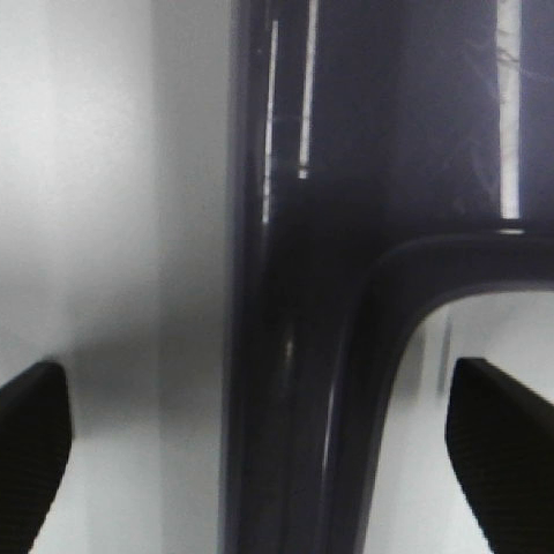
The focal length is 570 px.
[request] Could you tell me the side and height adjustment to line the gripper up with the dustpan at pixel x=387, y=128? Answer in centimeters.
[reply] Right 2.6 cm and up 5.5 cm
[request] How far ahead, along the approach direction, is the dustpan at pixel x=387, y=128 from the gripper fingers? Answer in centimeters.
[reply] 1.2 cm
